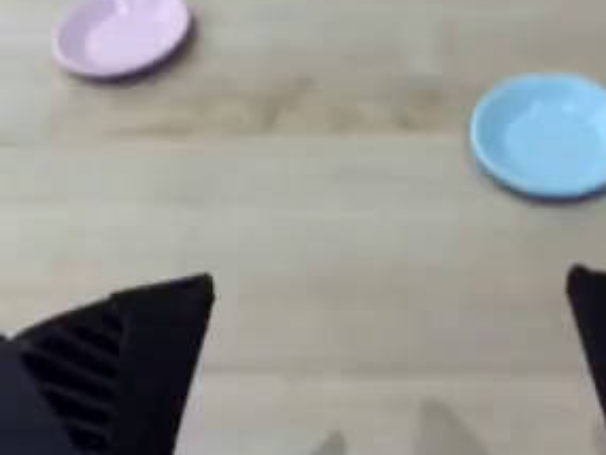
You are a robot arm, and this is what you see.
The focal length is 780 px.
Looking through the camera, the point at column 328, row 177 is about 384mm away.
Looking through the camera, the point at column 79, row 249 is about 380mm away.
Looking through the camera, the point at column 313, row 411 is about 312mm away.
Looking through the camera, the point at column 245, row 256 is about 363mm away.
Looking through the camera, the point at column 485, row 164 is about 361mm away.
